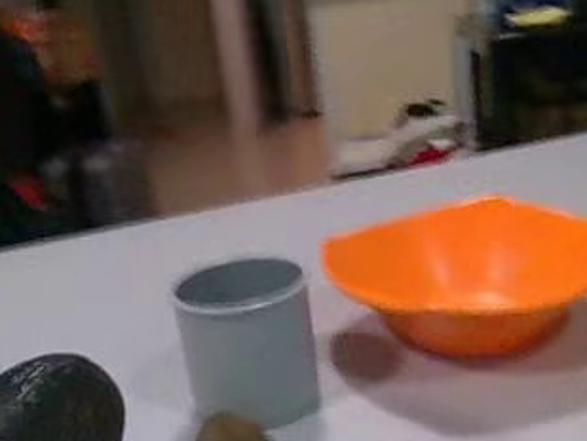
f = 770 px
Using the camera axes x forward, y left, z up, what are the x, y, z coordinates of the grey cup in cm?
(41.8, 2.5, -0.5)
